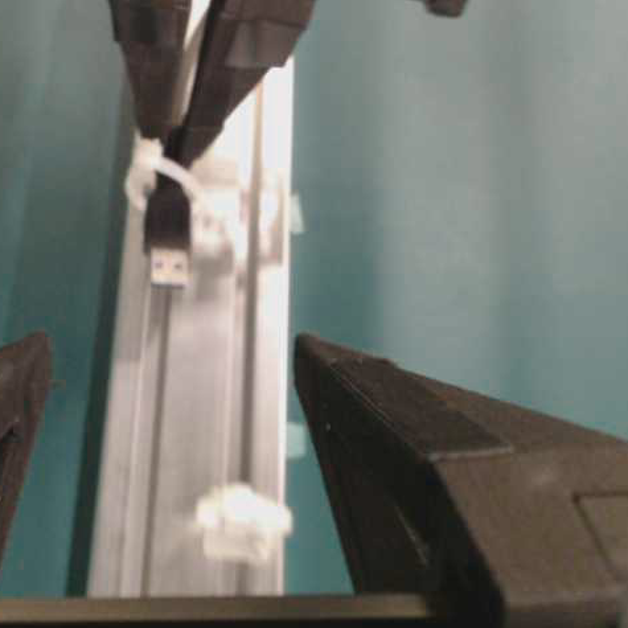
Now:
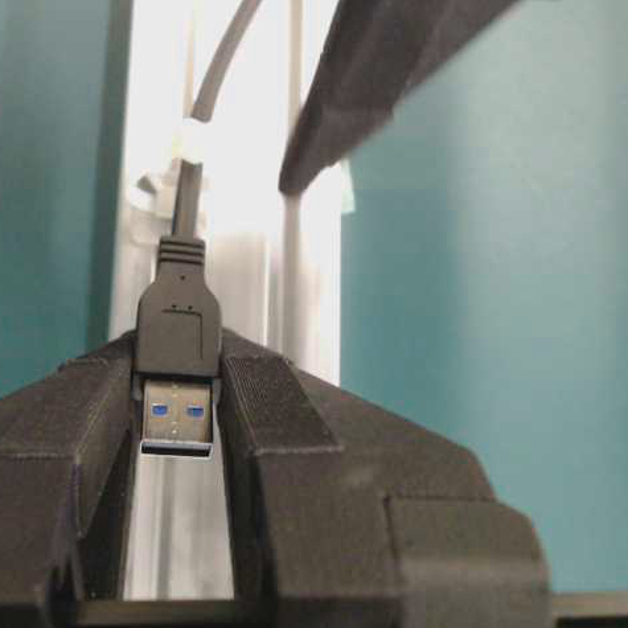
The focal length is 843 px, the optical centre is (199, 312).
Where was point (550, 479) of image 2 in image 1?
hidden
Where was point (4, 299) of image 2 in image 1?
[36, 287]
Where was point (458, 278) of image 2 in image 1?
[378, 281]
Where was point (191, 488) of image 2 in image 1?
[174, 411]
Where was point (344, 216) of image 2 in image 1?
[294, 235]
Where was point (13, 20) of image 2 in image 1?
[50, 90]
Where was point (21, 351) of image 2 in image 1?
[48, 324]
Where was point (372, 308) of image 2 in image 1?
[314, 301]
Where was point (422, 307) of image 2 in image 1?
[351, 301]
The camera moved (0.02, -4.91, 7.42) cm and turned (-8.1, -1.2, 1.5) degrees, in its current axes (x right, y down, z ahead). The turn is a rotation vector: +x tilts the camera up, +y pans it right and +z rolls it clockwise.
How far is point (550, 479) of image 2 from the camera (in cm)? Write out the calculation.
Match in image 1: hidden, so can't triangulate
Depth by eye ≈ 22.8 cm
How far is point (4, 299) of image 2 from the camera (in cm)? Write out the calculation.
Match in image 1: (36, 287)
Lens distortion: small
Corrected for the turn = (36, 287) rotated by (8.1, 1.2, -1.5) degrees = (50, 171)
Disparity in y = 171 - 299 = -128 px
Pixels from centre = 171 - 312 = -141 px
Depth = (focal length * move down - pixels from centre * move ahead) / disparity = (843 * (-4.91) - (-141) * 7.42) / (-128) = (-4139.13 - (-1046.22)) / (-128) = -3092.91 / (-128) = 24.2 cm
